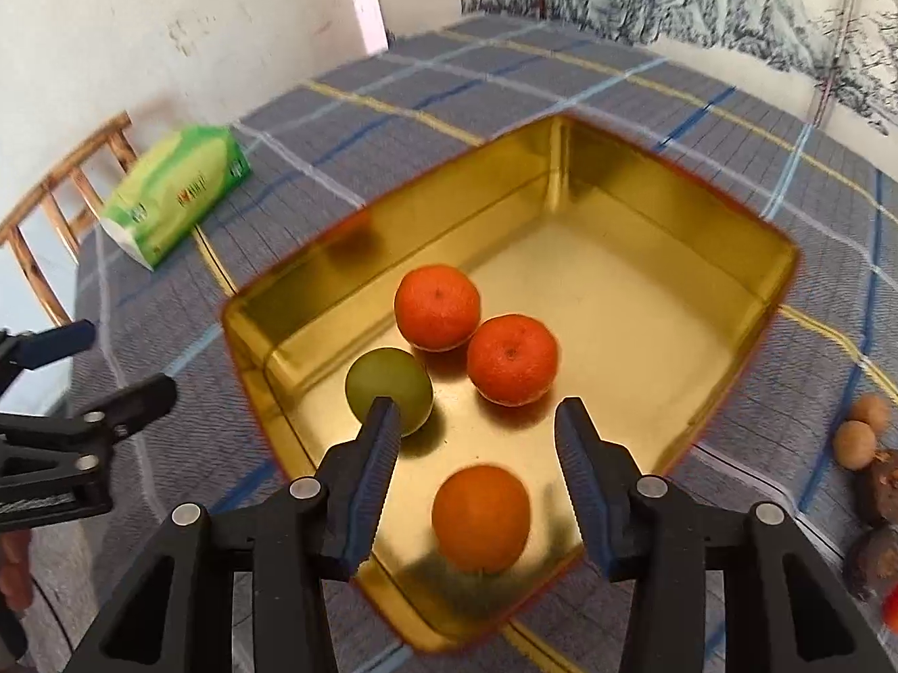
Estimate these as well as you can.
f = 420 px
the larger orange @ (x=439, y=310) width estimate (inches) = 1.5
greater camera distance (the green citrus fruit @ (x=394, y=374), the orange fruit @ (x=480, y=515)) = green citrus fruit
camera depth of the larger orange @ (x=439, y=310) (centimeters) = 18.0
